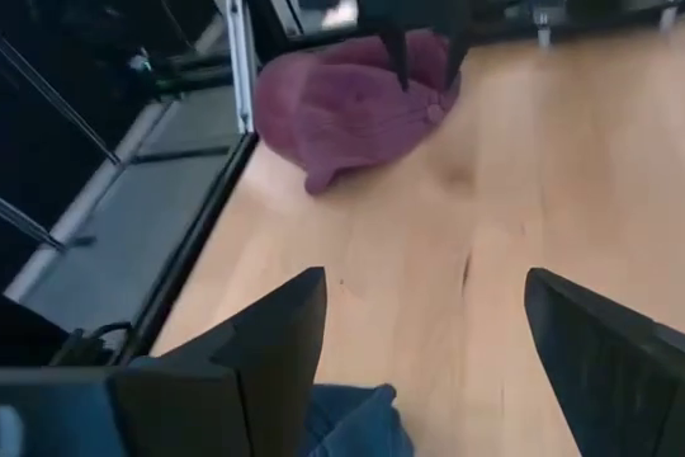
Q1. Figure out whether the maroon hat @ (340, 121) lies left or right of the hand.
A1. The answer is left.

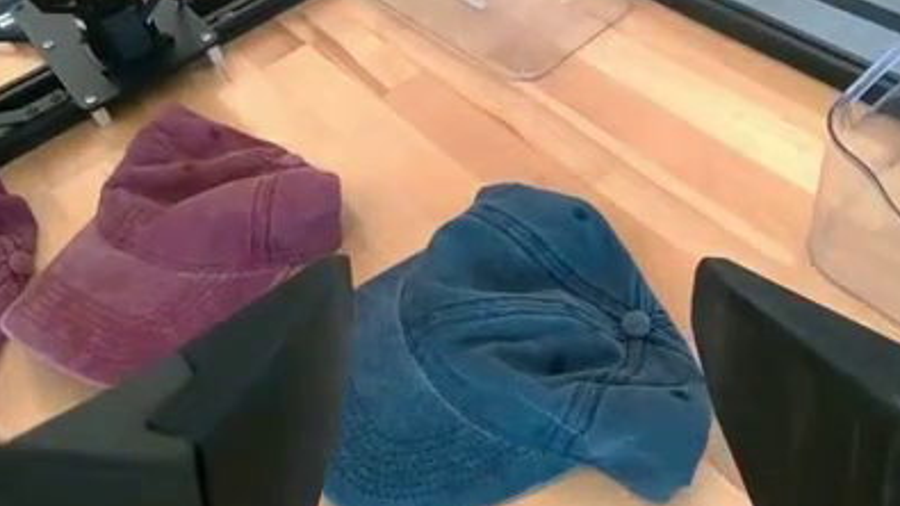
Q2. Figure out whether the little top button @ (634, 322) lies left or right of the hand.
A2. The answer is right.

